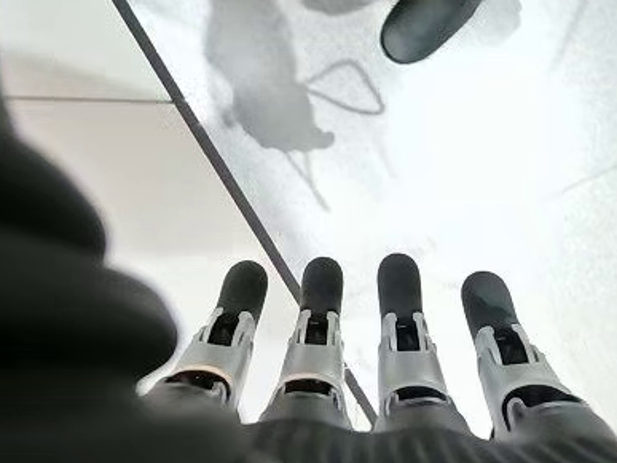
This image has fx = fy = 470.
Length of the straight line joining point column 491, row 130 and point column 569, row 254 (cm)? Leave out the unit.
16.4

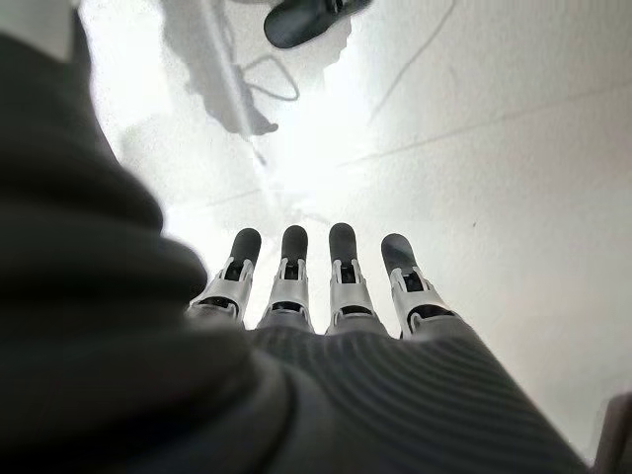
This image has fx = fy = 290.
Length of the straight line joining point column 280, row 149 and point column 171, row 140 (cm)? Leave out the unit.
18.6

